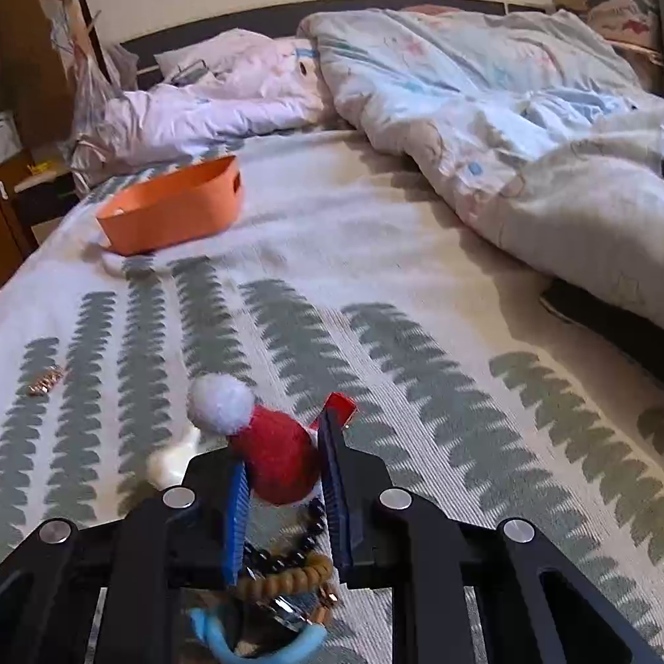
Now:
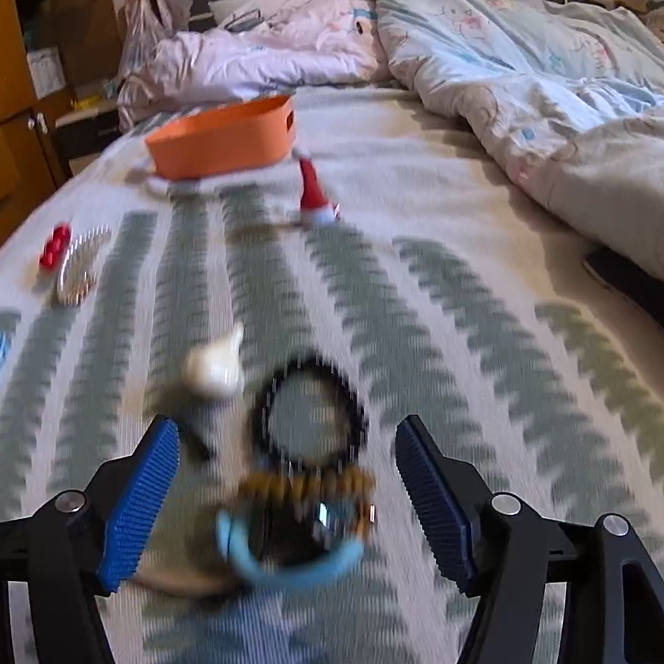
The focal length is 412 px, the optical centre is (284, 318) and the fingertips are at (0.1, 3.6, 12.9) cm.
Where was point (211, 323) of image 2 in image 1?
[172, 414]
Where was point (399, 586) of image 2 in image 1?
[369, 659]
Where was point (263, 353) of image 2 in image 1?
[221, 444]
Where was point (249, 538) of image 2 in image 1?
[223, 627]
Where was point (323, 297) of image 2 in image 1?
[276, 379]
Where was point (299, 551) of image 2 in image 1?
[270, 635]
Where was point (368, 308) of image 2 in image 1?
[320, 389]
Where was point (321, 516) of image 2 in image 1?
[281, 602]
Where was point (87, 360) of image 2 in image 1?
[60, 457]
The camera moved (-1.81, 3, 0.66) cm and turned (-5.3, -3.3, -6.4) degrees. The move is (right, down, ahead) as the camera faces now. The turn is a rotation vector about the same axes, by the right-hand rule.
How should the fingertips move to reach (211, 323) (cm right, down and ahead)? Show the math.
In image 1: (172, 414)
Lens distortion: too large to triangulate
Estimated depth ~ 27.2 cm
Right of the camera = (x - centre x) * depth / focal length = (211 - 284) * 27.2 / 412 = -4.8 cm
Down from the camera = (y - centre y) * depth / focal length = (323 - 318) * 27.2 / 412 = 0.3 cm
Offset = (right, down, depth) - fingertips = (-4.8, 0.3, 27.2) - (0.1, 3.6, 12.9) = (-4.9, -3.3, 14.3) cm
Would closing now pinch that exact spot? no
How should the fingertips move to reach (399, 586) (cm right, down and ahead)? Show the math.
In image 1: (369, 659)
Lens distortion: too large to triangulate
Estimated depth ~ 13.6 cm
Right of the camera ~ 4.7 cm
Down from the camera ~ 10.8 cm
Offset = (right, down, depth) - fingertips = (4.7, 10.8, 13.6) - (0.1, 3.6, 12.9) = (4.6, 7.2, 0.7) cm
Would closing now pinch that exact spot? no
